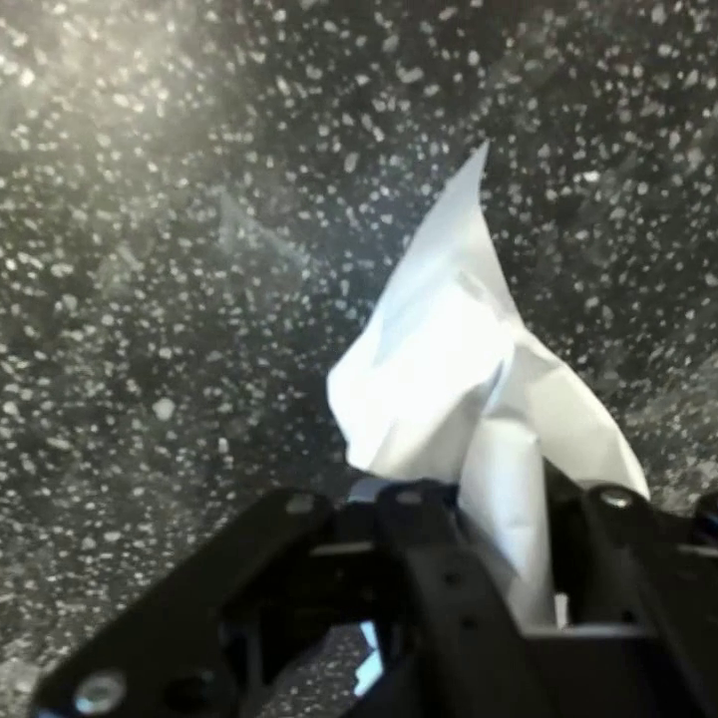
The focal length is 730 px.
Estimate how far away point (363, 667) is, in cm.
19.9
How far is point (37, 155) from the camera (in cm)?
13.9
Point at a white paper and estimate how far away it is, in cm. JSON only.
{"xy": [460, 405], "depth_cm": 14.4}
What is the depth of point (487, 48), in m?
0.132
